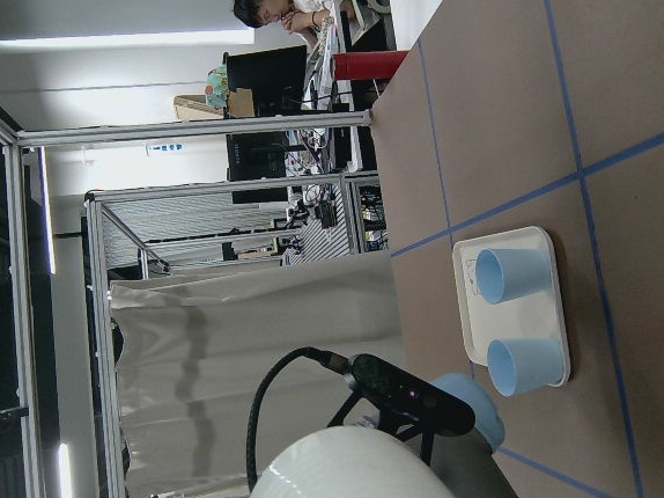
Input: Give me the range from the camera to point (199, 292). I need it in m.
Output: approximately 1.87 meters
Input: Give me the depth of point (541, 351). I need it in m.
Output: approximately 0.70 meters
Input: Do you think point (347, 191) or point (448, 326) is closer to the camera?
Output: point (448, 326)
